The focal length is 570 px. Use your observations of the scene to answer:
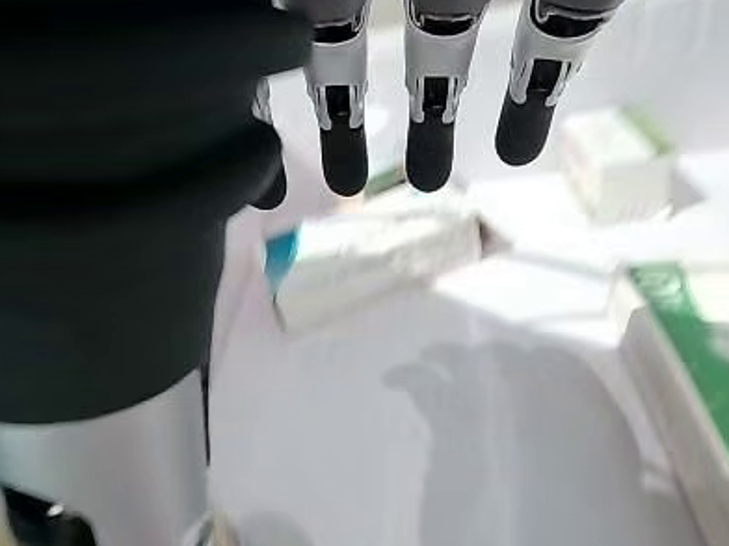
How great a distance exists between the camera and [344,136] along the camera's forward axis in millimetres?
153

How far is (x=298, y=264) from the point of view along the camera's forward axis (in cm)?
28.8

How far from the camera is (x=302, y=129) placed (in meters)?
0.352

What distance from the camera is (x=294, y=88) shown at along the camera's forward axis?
35.1cm

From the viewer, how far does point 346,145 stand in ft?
0.509
